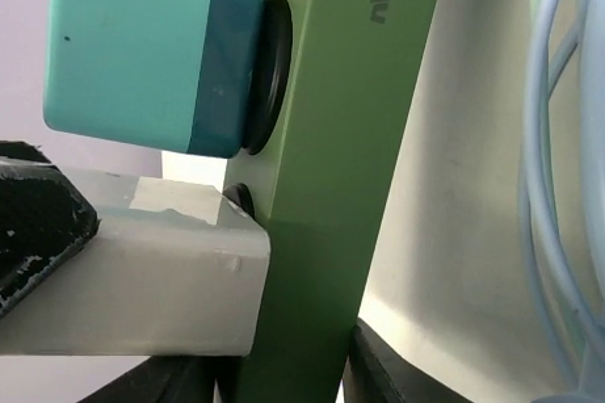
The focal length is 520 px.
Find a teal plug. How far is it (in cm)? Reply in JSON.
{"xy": [154, 29], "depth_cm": 10.9}
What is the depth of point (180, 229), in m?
0.099
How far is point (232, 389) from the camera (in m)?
0.125
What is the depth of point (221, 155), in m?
0.125
